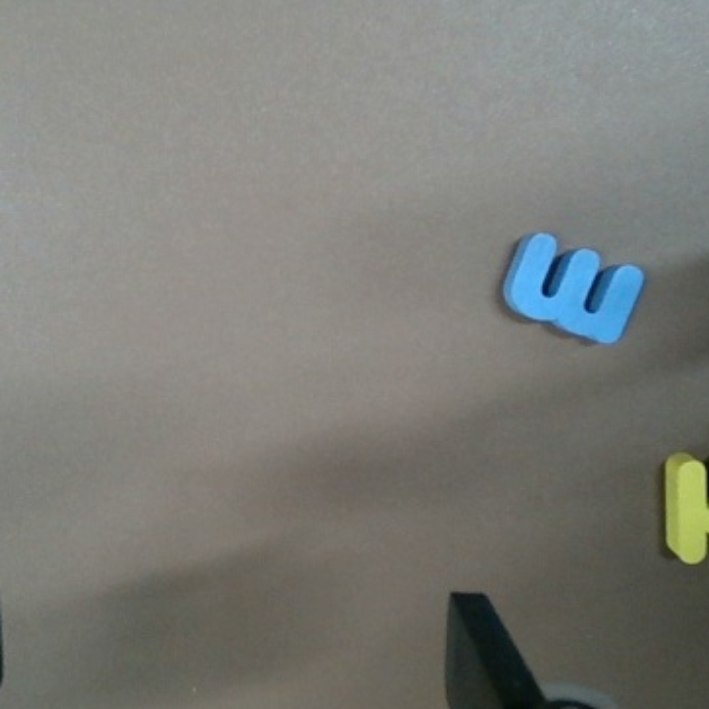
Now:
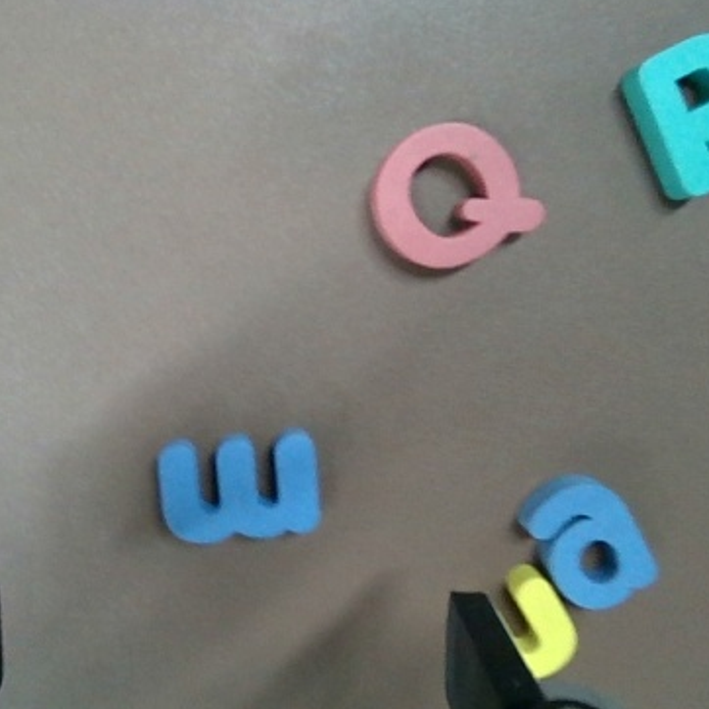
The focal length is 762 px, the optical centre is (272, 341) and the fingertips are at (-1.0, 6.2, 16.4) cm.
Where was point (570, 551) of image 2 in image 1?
out of view
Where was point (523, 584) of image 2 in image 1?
out of view
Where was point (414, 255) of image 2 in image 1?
out of view
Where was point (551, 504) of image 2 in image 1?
out of view
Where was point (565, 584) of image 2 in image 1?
out of view
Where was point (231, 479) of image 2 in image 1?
[574, 278]
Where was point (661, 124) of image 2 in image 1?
out of view
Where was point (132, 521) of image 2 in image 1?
[477, 273]
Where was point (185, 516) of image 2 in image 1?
[524, 288]
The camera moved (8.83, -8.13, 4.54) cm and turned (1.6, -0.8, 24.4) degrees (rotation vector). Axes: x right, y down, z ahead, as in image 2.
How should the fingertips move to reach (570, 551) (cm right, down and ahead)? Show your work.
Same point in image 1: out of view, so can't triangulate
Estimated depth ≈ 18.5 cm
Right of the camera = (x - centre x) × depth / focal length = (570 - 272) × 18.5 / 762 = 7.2 cm
Down from the camera = (y - centre y) × depth / focal length = (551 - 341) × 18.5 / 762 = 5.1 cm
Offset = (right, down, depth) - fingertips = (7.2, 5.1, 18.5) - (-1.0, 6.2, 16.4) = (8.2, -1.1, 2.1) cm
Would closing now pinch that exact spot? no
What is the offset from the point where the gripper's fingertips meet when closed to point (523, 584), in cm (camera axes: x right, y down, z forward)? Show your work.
Same point in image 1: out of view, so can't triangulate
Estimated depth ≈ 18.6 cm
Right of the camera = (x - centre x) × depth / focal length = (523 - 272) × 18.6 / 762 = 6.1 cm
Down from the camera = (y - centre y) × depth / focal length = (584 - 341) × 18.6 / 762 = 5.9 cm
Offset = (right, down, depth) - fingertips = (6.1, 5.9, 18.6) - (-1.0, 6.2, 16.4) = (7.1, -0.3, 2.2) cm
Would closing now pinch that exact spot? no
